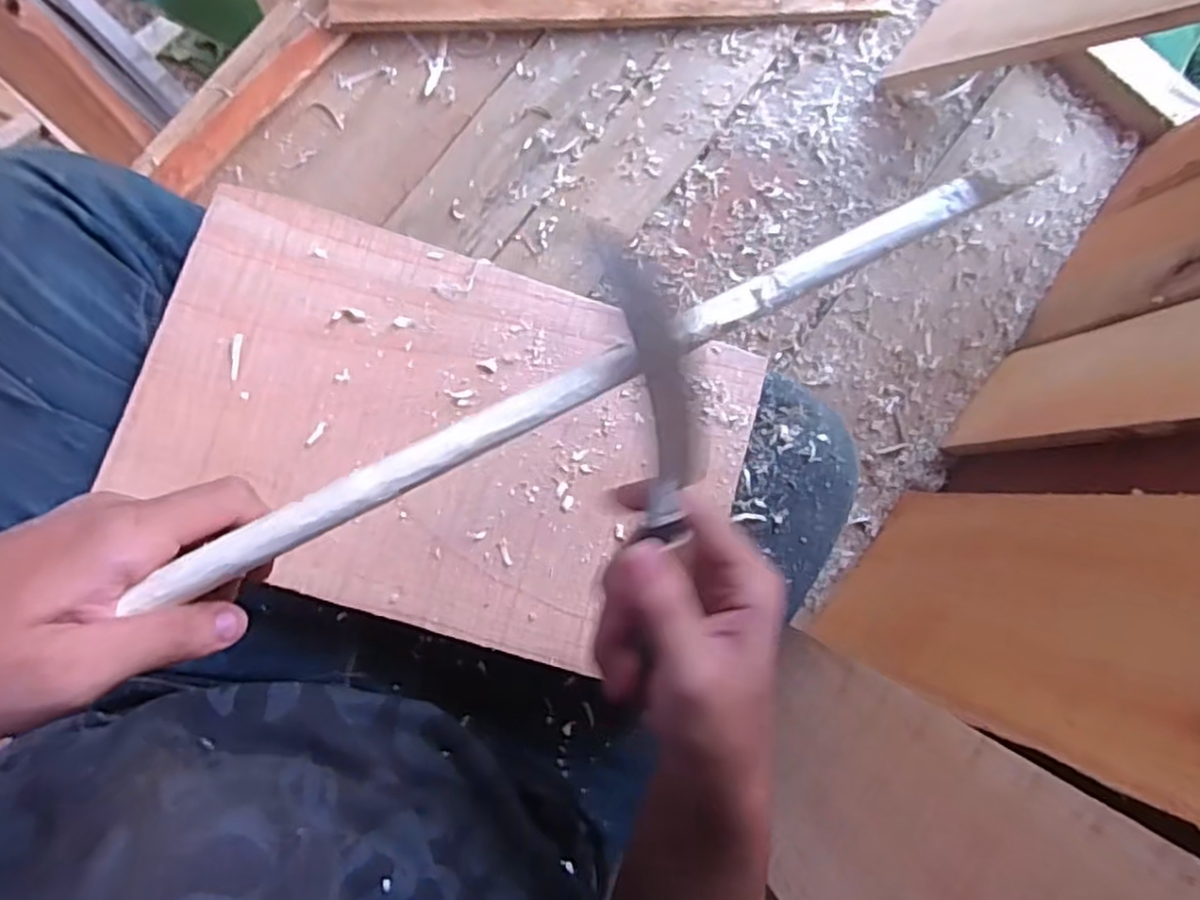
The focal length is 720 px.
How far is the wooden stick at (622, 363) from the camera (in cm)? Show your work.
Edge pixels: (115, 614), (1015, 170)
Real span ≈ 34.5 cm
Span in the image = √((1015 − 115)² + (614 − 170)²) = 1004 px
Distance from the camera = focal length × real span / span in the image = 720 × 34.5 / 1004 = 24.7 cm
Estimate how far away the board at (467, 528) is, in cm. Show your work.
Edge pixels: (165, 313), (730, 507)
Real span ≈ 33.1 cm
Span in the image = √((730 − 165)² + (507 − 313)²) = 597 px
Distance from the camera = focal length × real span / span in the image = 720 × 33.1 / 597 = 39.9 cm
